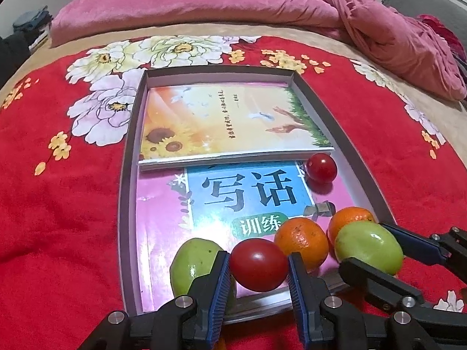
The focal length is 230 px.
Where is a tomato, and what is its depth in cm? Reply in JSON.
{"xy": [259, 263], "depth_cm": 10.7}
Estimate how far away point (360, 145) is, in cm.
28.1
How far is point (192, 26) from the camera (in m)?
0.447
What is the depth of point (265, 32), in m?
0.490
